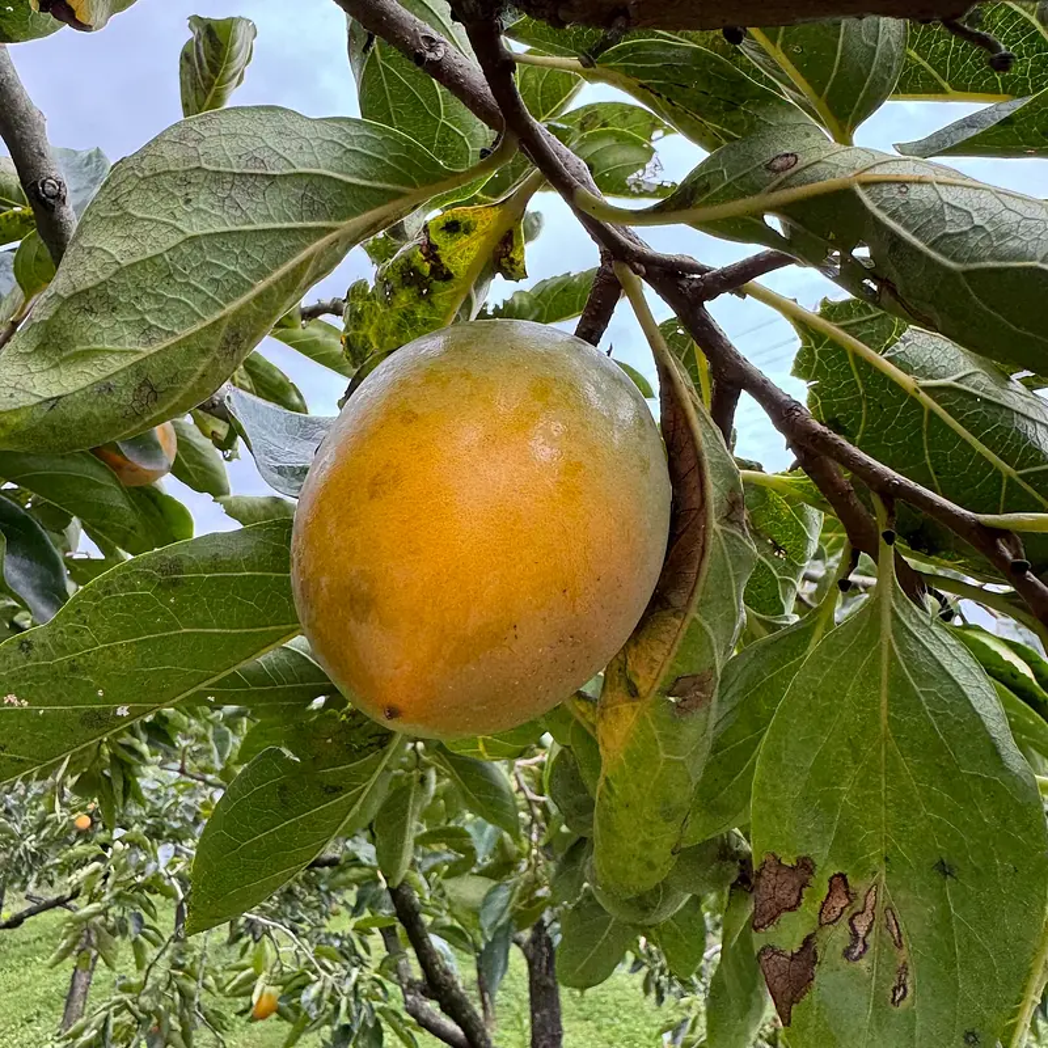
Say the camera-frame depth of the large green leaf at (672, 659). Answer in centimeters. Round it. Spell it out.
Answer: Twenty-eight centimetres
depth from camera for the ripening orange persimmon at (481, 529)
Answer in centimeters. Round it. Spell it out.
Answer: Twenty-five centimetres
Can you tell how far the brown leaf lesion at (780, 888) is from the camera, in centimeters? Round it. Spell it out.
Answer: Twenty-nine centimetres
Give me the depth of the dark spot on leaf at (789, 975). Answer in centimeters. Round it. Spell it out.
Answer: Twenty-nine centimetres
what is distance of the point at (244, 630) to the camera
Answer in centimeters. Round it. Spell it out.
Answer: Thirty-two centimetres
